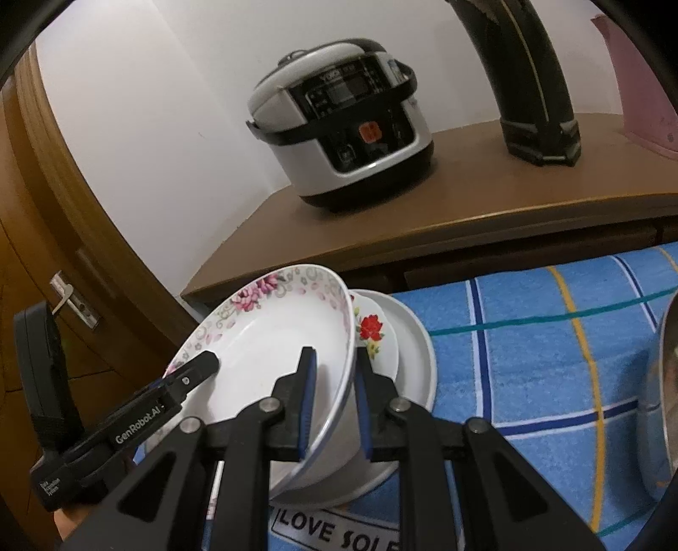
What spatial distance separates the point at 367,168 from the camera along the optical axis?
256mm

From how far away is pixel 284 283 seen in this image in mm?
198

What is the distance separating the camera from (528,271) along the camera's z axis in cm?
17.5

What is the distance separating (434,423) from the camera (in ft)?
0.22

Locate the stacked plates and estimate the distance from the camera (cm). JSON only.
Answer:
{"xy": [406, 348], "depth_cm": 18.4}

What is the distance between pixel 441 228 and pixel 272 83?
0.23 m

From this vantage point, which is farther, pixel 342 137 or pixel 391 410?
pixel 342 137

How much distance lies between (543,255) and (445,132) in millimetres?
388

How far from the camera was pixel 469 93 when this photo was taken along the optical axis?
36.4 centimetres

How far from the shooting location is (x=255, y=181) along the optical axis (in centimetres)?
62.2

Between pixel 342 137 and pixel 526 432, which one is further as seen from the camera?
pixel 342 137

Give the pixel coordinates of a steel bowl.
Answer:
(662, 406)

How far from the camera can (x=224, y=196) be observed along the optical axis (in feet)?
1.75

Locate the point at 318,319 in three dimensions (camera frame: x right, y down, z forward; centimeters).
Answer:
(-0.8, 1.9, 16.8)

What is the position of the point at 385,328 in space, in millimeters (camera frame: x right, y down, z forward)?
(36, 26, 170)

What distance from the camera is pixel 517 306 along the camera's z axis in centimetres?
15.8

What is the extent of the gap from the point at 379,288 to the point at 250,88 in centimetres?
58.2

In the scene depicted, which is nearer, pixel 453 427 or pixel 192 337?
pixel 453 427

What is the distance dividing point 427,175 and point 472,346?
22.9 centimetres
